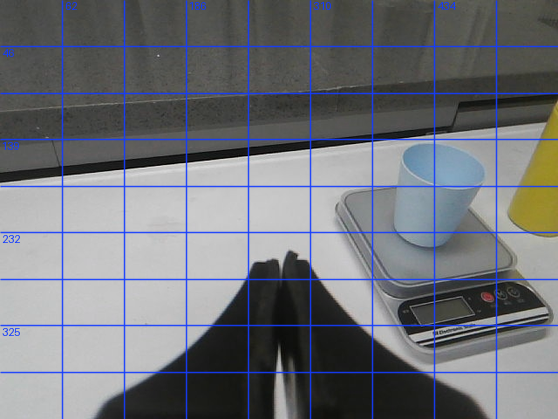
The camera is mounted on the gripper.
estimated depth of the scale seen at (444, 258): 41cm.
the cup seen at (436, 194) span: 10cm.
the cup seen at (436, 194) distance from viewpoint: 37cm.
